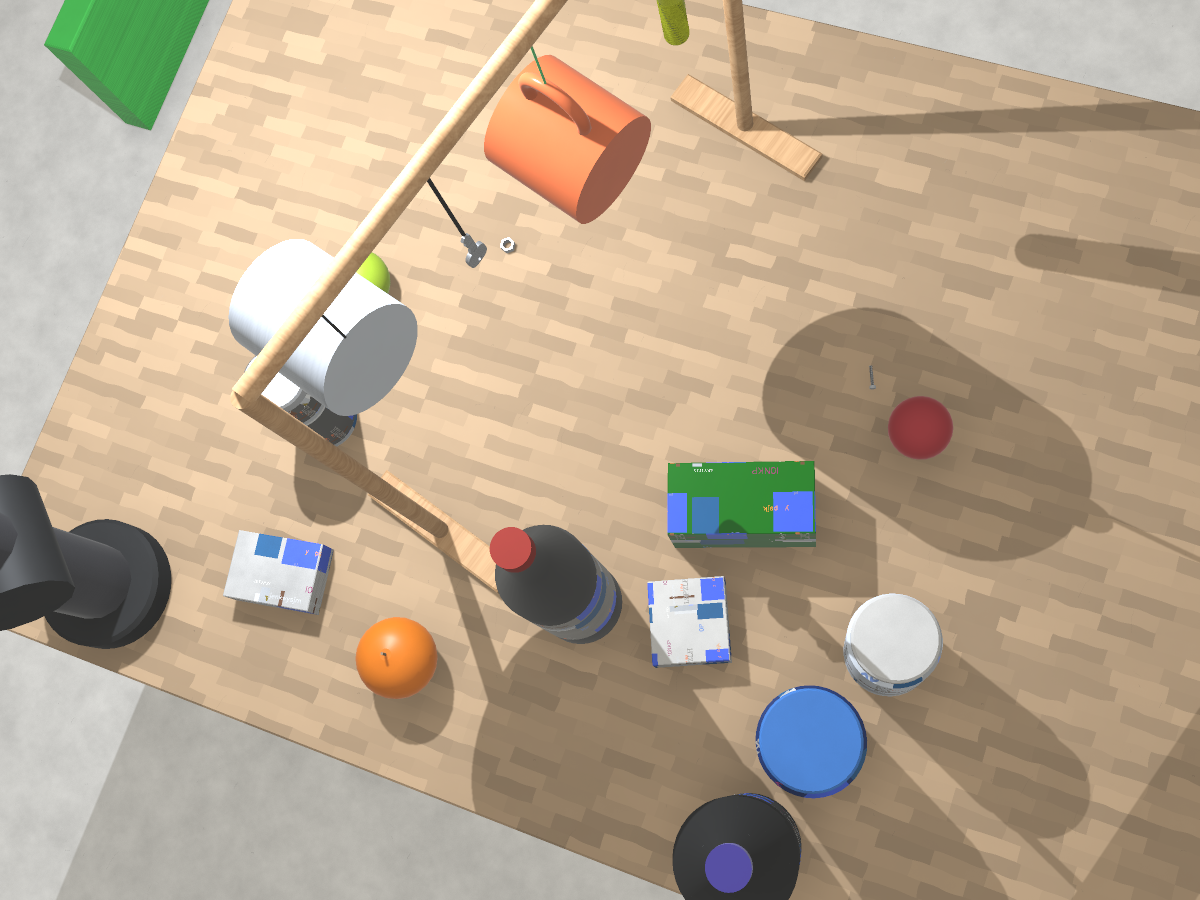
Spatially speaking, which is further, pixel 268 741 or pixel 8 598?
pixel 268 741

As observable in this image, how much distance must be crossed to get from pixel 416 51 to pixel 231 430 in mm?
437

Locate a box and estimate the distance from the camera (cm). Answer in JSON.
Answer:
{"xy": [689, 622], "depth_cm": 118.3}

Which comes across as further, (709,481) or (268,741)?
(268,741)

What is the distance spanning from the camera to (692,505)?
116.4 centimetres

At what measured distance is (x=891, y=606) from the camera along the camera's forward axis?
3.477 feet

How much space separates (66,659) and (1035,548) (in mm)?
1519

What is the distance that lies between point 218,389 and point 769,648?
23.61 inches

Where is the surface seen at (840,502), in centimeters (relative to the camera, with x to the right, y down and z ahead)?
(21.8, 4.8, 121.6)

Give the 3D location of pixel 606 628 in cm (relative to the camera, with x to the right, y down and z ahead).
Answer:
(0.6, 16.0, 119.7)

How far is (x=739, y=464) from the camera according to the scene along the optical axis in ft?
3.826

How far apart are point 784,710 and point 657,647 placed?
166 millimetres

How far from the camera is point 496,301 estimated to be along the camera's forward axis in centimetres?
131.4

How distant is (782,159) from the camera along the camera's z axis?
1291 millimetres

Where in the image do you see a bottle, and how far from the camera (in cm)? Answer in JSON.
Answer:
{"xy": [555, 583], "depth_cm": 101.1}

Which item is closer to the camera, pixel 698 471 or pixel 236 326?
pixel 236 326

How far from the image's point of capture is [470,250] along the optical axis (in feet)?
3.147

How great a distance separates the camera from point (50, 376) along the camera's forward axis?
7.189 ft

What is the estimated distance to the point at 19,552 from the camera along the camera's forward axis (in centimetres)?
108.1
